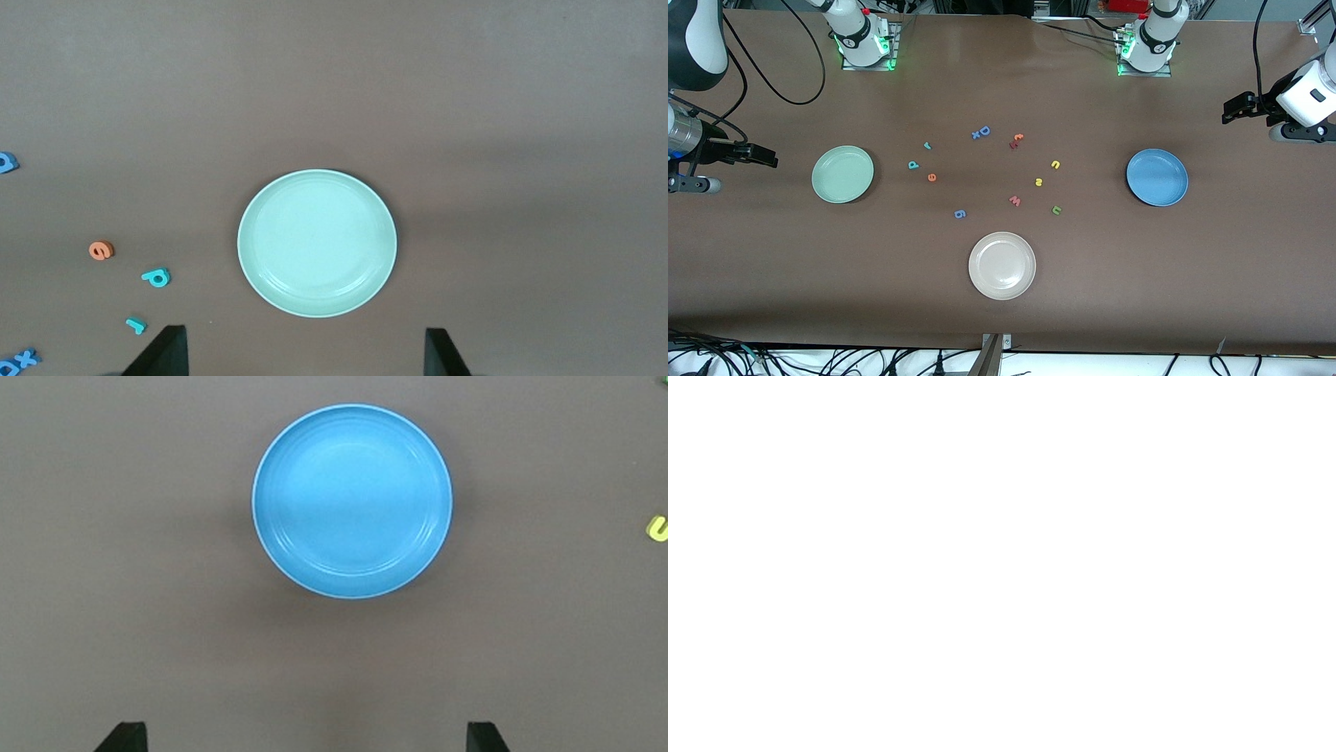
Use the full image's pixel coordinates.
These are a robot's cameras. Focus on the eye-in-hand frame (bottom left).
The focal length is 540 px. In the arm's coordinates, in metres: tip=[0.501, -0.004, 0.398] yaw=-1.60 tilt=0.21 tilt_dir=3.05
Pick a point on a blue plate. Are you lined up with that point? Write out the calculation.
Blue plate: at (352, 502)
Going straight down, the gripper lands at: (336, 474)
Offset right in the picture ≈ 0.016 m
Offset up in the picture ≈ -0.029 m
Picture right, in the arm's axes = (cos(yaw), sin(yaw)) = (cos(-1.60), sin(-1.60)) = (-0.029, -1.000)
Picture up, in the arm's axes = (-sin(yaw), cos(yaw)) = (1.000, -0.029)
Move = offset right × picture right + offset up × picture up = 0.016 × (-0.029, -1.000) + (-0.029) × (1.000, -0.029) = (-0.029, -0.015) m
Target = tip + move = (0.501, -0.004) + (-0.029, -0.015) = (0.472, -0.019) m
Distance to move = √((-0.029)² + (-0.015)²) = 0.033 m
Lined up (within 0.02 m)? 0.033 ≥ 0.02, so no
